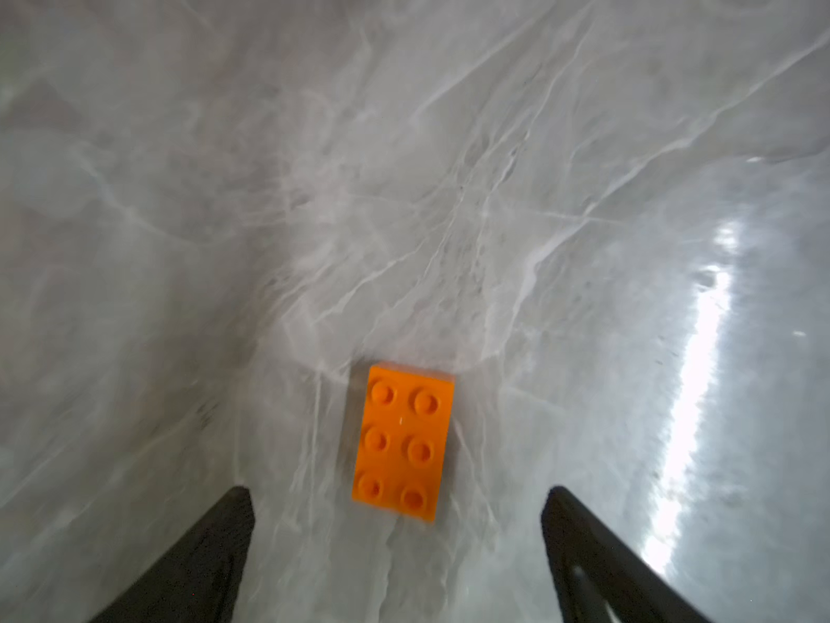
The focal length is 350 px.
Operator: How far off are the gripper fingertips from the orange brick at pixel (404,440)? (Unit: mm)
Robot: 34 mm
